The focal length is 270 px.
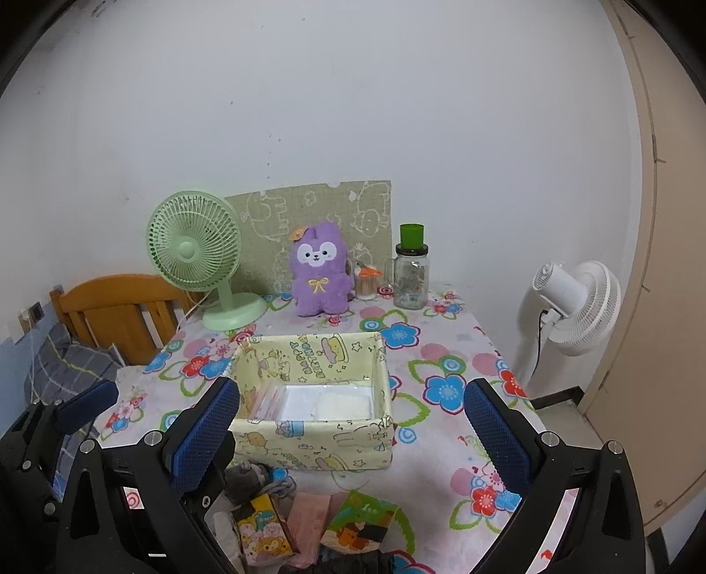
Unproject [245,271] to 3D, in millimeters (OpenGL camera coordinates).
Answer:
(-294, 85, -717)

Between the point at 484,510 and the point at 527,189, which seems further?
the point at 527,189

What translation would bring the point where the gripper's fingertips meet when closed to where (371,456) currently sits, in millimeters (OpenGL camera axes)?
(21, -127, -126)

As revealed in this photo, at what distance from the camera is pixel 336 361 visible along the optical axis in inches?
14.73

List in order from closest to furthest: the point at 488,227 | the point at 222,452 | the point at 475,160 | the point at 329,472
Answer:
the point at 222,452
the point at 329,472
the point at 475,160
the point at 488,227

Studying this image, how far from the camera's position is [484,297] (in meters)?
0.760

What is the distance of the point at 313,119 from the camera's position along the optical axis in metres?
0.546

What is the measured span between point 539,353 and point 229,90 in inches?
44.54

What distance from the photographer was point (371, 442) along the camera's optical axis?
242 mm

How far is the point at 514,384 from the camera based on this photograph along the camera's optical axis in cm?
36.7

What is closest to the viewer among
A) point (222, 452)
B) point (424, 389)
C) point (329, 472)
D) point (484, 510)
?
point (222, 452)

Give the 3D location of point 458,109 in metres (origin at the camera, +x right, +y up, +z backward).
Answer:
(0.274, 0.491, -0.523)

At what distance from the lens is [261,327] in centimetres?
58.6

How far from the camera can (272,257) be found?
27.65 inches

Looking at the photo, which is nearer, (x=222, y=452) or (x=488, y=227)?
(x=222, y=452)

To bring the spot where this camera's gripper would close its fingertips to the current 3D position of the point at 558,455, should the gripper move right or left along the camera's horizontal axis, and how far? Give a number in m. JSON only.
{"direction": "right", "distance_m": 0.058}

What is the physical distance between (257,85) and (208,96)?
142 millimetres

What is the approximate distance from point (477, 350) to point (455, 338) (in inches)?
2.17

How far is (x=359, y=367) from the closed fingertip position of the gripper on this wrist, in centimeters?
25.4

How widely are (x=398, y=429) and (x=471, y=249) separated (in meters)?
0.555

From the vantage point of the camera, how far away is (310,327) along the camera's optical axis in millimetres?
575

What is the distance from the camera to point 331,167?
1.975 feet

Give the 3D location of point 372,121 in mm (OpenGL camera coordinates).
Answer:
(51, 436, -550)

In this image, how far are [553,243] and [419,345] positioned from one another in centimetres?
61.3

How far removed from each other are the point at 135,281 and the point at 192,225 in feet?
1.559

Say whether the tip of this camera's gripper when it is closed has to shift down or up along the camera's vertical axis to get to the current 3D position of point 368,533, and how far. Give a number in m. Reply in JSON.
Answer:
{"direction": "down", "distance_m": 0.179}
